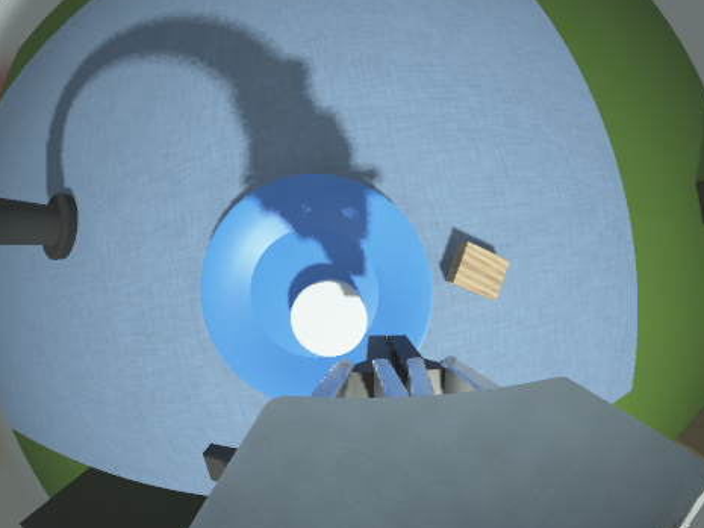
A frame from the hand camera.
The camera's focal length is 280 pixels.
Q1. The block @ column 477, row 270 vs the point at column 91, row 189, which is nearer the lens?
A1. the block @ column 477, row 270

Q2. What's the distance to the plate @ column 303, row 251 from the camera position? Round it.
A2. 23 centimetres

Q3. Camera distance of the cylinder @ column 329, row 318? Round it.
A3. 21 centimetres

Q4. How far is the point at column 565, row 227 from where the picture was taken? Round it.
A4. 22 centimetres

